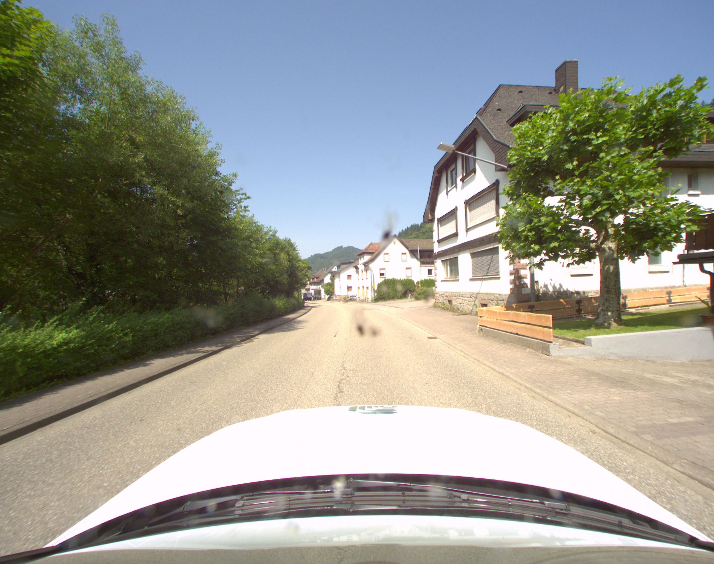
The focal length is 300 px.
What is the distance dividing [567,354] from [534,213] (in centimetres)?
364

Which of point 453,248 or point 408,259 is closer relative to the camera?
point 453,248

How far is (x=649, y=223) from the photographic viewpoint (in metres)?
6.07

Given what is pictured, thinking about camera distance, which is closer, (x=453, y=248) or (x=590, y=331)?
(x=590, y=331)

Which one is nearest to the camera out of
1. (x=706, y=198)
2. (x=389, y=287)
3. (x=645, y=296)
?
(x=645, y=296)

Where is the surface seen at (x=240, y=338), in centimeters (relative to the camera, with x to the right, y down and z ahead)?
(-435, 212, 1128)

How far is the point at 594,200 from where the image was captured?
6214 mm

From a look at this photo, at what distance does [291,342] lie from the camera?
10020 mm

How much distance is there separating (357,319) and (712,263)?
47.3 ft

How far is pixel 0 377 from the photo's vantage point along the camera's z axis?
16.3 ft

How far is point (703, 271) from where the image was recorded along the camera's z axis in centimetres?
685

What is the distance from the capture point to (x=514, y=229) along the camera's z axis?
780 cm

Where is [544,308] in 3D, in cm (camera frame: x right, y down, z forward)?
(668, 95, 1028)

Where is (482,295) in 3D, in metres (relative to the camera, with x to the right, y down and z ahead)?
(6.42, 0.67, 14.90)

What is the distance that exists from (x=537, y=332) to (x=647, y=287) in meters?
10.5

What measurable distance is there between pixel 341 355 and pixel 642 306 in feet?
39.0

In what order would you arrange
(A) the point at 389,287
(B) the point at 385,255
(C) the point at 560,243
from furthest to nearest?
(B) the point at 385,255
(A) the point at 389,287
(C) the point at 560,243

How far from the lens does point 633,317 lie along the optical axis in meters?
8.54

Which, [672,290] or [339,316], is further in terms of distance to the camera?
[339,316]

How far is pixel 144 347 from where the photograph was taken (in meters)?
8.33

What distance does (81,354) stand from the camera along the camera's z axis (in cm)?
637

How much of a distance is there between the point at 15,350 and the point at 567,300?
47.3 ft

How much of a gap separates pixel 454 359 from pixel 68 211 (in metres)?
12.1
